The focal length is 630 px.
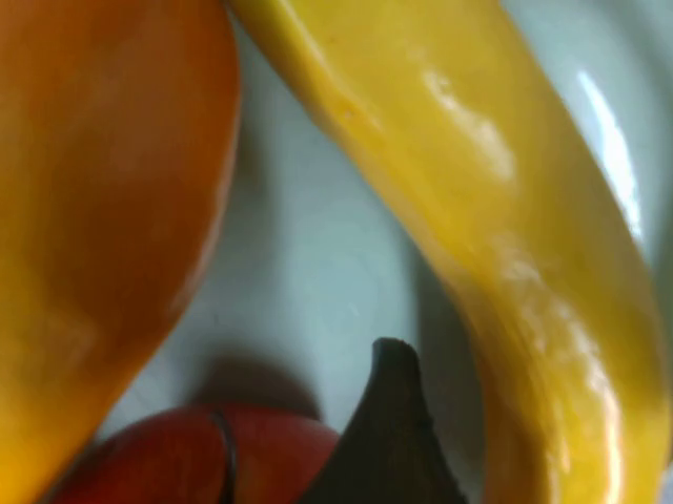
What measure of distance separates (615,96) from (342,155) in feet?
0.18

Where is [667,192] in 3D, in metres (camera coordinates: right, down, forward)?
(0.072, -0.015, 0.138)

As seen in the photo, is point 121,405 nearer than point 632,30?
No

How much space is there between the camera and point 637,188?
0.14 meters

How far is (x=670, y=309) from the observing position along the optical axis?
0.495ft

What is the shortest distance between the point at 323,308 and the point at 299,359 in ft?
0.05

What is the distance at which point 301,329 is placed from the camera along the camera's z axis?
0.15m

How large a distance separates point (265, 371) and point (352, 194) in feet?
0.16

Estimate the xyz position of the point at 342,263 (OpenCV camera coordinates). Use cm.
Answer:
(0.2, 0.1, 14.4)

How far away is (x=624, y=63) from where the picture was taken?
127mm

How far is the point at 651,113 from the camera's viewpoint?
0.13 metres

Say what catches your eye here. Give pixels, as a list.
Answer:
- banana (505,210)

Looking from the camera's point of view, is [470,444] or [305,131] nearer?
[305,131]

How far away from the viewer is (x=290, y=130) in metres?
0.13

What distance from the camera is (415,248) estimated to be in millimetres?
143

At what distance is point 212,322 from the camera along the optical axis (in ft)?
0.49

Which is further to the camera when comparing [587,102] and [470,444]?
[470,444]
